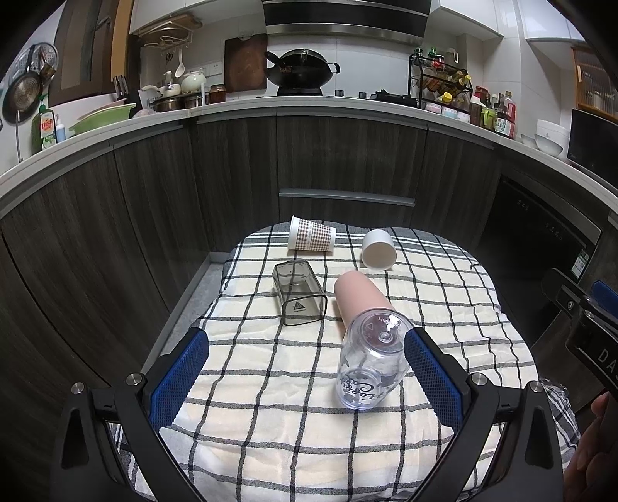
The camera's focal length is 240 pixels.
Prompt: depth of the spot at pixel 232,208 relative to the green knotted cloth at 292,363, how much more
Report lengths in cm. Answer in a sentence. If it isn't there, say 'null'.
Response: null

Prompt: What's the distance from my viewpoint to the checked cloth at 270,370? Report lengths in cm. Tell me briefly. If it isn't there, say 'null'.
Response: About 28.4 cm from the camera.

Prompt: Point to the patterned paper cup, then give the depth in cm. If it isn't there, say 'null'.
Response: 311,239, 47.5 cm

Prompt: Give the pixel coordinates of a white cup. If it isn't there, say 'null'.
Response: 379,250

